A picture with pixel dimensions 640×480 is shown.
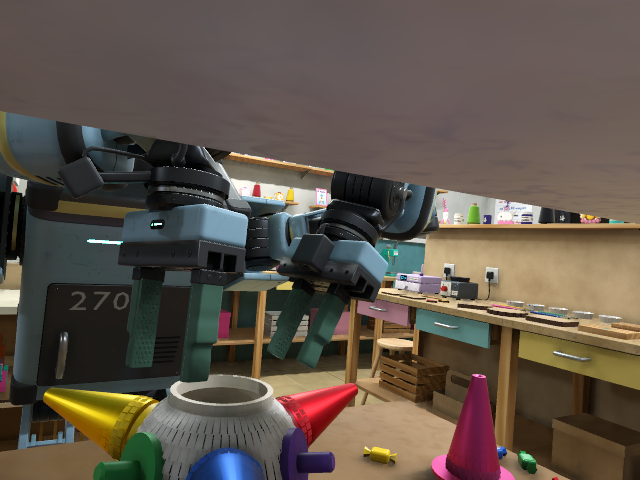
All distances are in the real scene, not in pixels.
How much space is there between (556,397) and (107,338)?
7.004ft

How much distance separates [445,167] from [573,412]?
89.02 inches

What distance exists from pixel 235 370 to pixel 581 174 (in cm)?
390.3

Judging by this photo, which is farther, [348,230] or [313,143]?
[348,230]

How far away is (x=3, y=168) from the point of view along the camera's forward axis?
15.17 inches

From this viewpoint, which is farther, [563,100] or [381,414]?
[381,414]

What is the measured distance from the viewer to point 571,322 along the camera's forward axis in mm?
1728

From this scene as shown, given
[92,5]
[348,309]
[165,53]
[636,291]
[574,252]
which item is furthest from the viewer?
[348,309]

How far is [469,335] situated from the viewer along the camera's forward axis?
78.14 inches

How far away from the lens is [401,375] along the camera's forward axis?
2557 mm

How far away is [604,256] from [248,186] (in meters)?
2.942

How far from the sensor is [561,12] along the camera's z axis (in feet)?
0.339

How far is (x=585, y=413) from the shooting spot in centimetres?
190.6

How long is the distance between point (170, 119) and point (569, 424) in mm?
1978

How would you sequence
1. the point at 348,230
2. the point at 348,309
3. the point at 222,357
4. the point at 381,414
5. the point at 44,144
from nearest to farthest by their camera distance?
the point at 44,144 → the point at 348,230 → the point at 381,414 → the point at 222,357 → the point at 348,309

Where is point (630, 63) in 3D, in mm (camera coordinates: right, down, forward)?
(83, -47, 126)

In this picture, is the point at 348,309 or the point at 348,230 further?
the point at 348,309

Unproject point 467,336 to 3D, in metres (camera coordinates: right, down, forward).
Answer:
(0.624, 0.408, 1.994)

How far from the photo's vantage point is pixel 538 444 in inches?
79.54

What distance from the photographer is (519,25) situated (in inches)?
4.34

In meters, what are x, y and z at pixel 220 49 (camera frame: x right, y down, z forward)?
(-0.029, -0.056, 0.137)

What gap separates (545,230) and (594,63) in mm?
2472

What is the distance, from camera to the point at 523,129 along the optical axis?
19.6 cm
